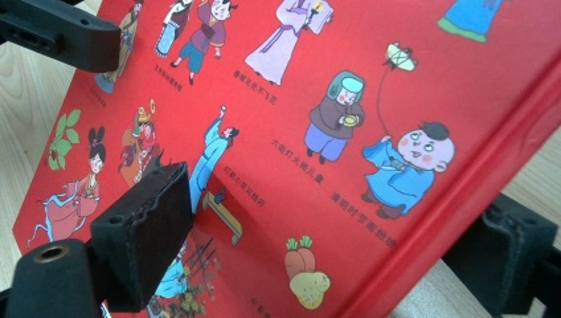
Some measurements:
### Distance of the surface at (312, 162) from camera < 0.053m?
No.

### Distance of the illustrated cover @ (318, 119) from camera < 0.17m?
Yes.

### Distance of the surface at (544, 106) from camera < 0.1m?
Yes.

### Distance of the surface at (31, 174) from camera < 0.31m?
Yes.

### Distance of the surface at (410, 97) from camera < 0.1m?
Yes.

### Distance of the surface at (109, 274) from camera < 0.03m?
No.

